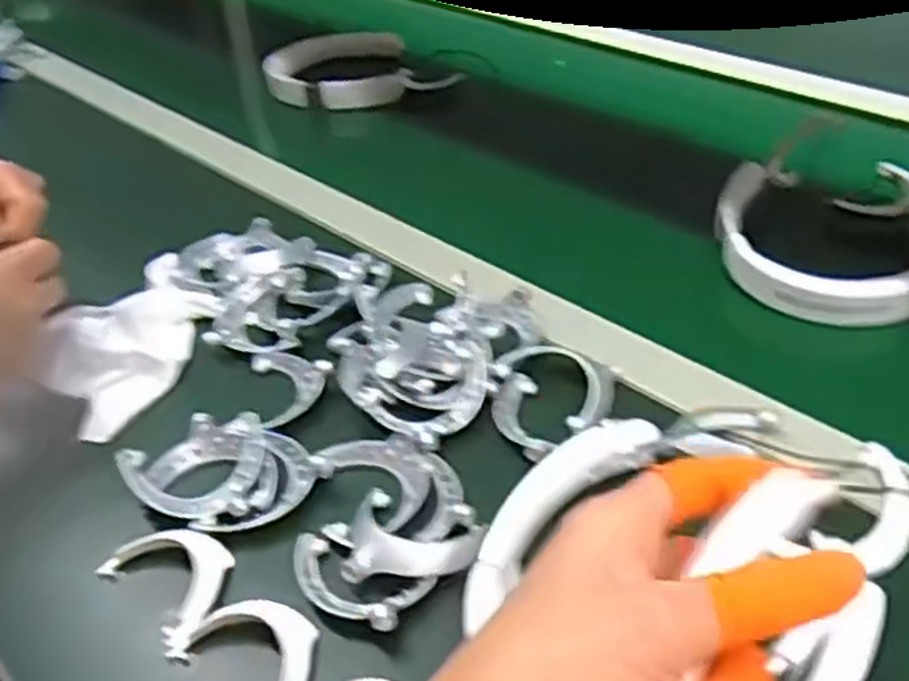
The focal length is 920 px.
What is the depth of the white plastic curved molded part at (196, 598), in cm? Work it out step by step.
Endpoints: (117, 548), (196, 628)
Actual span ≈ 5.5 cm
Span in the image = sqrt((196 - 117)^2 + (628 - 548)^2) = 112 px
Depth = focal length * actual span / span in the image = 920 * 5.5 / 112 = 45.2 cm
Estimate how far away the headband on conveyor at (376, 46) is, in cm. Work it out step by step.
Endpoints: (268, 89), (463, 74)
Actual span ≈ 20.4 cm
Span in the image = sqrt((463 - 268)^2 + (89 - 74)^2) = 196 px
Depth = focal length * actual span / span in the image = 920 * 20.4 / 196 = 95.8 cm
